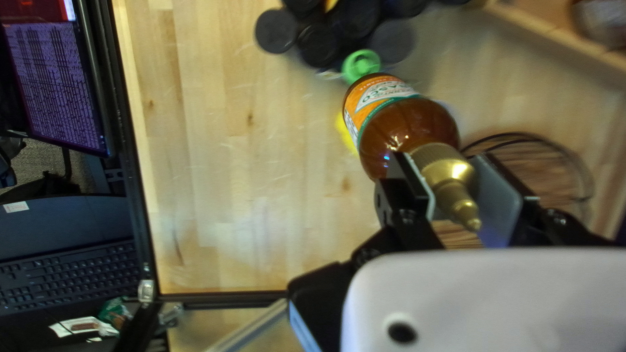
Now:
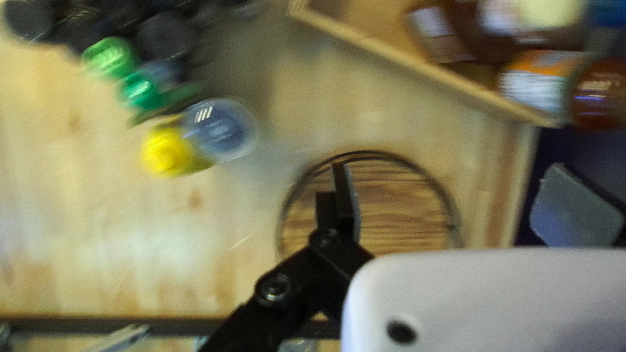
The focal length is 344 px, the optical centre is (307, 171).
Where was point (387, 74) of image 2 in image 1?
[535, 60]
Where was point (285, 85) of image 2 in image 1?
[440, 75]
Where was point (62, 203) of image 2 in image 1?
[229, 193]
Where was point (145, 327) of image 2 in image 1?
hidden
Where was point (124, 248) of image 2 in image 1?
[281, 230]
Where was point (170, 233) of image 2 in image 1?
[322, 215]
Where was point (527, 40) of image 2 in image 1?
out of view
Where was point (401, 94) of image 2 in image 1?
[545, 79]
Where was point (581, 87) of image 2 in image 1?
out of view
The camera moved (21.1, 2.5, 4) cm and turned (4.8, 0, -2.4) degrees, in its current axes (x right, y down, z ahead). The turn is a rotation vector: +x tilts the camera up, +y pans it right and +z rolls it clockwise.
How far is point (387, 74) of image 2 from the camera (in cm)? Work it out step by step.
Same point in image 1: (535, 60)
Lens distortion: small
Corrected for the turn = (535, 60) rotated by (-4.8, 0, 2.4) degrees = (534, 100)
Parallax in x = 534 - 387 = 147 px
Pixels from centre = 534 - 307 = 227 px
Depth = (focal length · move right - pixels from centre · move ahead) / parallax = (344 · 21.1 - 227 · 4) / 147 = (7258.4 - 908) / 147 = 6350.4 / 147 = 43.2 cm
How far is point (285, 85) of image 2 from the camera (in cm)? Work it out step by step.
Same point in image 1: (440, 75)
Lens distortion: small
Corrected for the turn = (440, 75) rotated by (-4.8, 0, 2.4) degrees = (441, 111)
Parallax in x = 441 - 285 = 156 px
Pixels from centre = 441 - 307 = 134 px
Depth = (focal length · move right - pixels from centre · move ahead) / parallax = (344 · 21.1 - 134 · 4) / 156 = (7258.4 - 536) / 156 = 6722.4 / 156 = 43.1 cm
